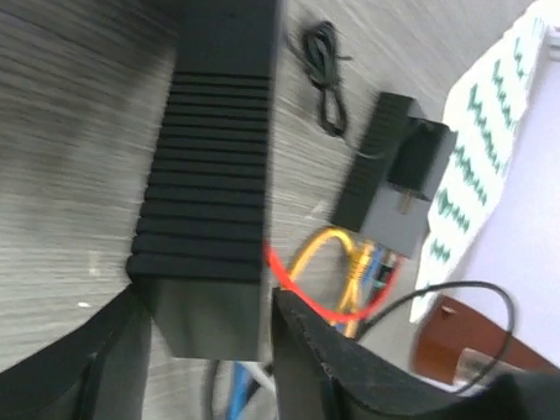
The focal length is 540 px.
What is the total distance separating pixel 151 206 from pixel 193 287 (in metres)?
0.020

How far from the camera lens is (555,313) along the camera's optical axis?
91.7 cm

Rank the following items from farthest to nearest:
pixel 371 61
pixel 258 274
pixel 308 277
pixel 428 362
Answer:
pixel 428 362 → pixel 308 277 → pixel 371 61 → pixel 258 274

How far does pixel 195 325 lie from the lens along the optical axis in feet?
0.425

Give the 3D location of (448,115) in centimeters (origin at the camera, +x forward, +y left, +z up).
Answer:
(54.0, -16.0, 9.1)

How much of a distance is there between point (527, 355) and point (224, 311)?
0.755m

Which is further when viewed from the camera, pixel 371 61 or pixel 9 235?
pixel 371 61

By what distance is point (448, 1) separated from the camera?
1.457 ft

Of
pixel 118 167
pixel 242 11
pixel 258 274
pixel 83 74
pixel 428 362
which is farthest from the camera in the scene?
pixel 428 362

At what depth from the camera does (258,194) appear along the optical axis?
0.391 feet

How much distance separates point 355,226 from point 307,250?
38 millimetres

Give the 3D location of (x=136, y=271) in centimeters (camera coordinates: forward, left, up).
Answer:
(11.0, 3.0, -1.3)

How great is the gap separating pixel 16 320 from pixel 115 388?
11.3cm

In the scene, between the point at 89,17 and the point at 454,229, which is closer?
the point at 89,17

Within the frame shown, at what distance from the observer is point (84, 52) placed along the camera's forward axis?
17.2 centimetres

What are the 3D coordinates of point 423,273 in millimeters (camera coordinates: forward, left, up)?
(679, -174, -79)

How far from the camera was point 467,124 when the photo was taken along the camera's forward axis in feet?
2.020

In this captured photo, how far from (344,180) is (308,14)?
0.135 m

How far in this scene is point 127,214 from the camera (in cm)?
21.3

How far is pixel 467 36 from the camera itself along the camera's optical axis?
1.693 ft

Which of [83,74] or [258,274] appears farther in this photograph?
[83,74]

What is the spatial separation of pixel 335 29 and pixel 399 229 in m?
0.195

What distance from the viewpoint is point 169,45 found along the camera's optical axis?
20.4 centimetres
